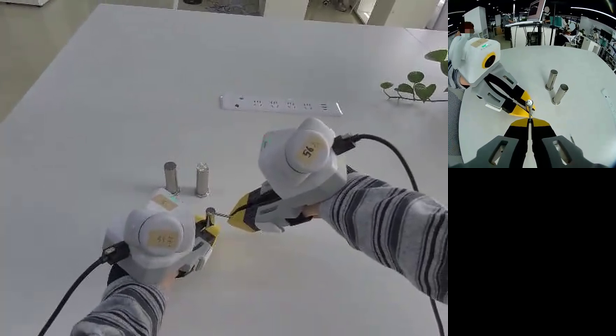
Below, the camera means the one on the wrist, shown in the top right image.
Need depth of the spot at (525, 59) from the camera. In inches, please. Somewhere near 13.3 in.
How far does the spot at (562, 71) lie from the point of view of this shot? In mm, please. Approximately 294 mm.
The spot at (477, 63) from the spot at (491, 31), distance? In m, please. That's roughly 5.405 m.
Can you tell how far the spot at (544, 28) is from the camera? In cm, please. It's roughly 150.1 cm from the lens.
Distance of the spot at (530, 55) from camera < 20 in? yes
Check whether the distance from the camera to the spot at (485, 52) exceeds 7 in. no
